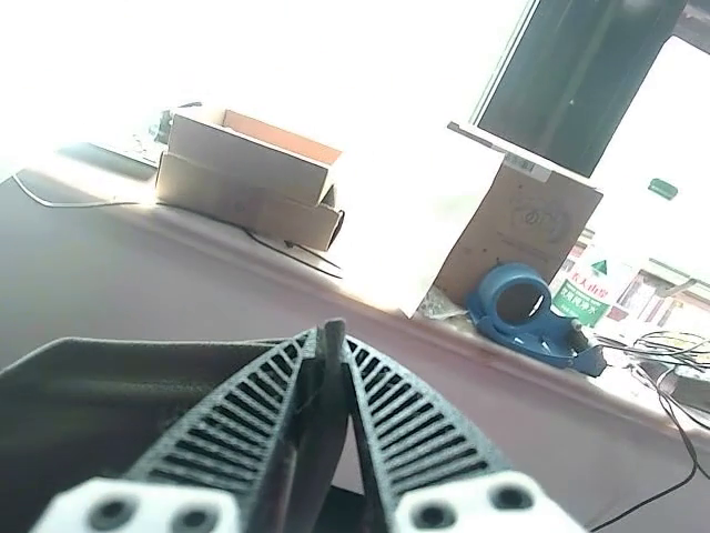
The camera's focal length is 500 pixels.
Input: I want to know how far the surface at [592, 250] is from the camera. (in meters)
Output: 0.688 metres.
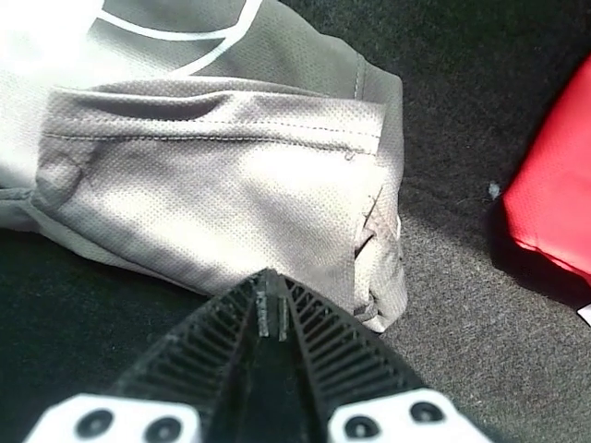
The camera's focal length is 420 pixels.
Input: I want to know how far the surface at [414, 408] is from the camera. (in meters)
Output: 0.076 metres.
